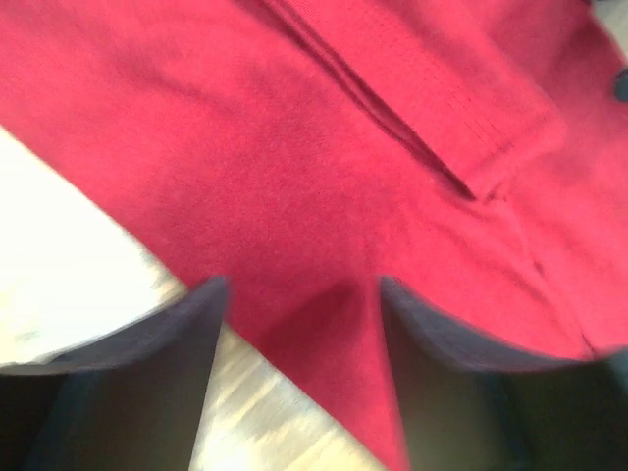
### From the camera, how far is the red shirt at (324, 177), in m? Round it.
0.17

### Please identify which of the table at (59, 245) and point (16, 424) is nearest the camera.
point (16, 424)

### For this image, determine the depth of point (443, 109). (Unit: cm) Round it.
16

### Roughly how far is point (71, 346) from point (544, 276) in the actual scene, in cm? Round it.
23

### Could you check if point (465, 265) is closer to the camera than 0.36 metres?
Yes

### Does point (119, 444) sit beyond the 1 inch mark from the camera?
Yes

